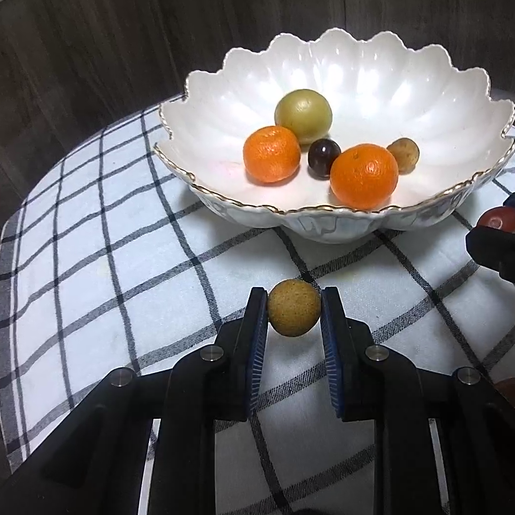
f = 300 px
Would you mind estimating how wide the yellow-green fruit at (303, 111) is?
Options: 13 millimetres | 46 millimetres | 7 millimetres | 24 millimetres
46 millimetres
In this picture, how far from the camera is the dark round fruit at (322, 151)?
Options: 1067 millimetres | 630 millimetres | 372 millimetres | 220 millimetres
220 millimetres
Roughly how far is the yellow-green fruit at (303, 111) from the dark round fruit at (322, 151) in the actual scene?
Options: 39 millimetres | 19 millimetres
39 millimetres
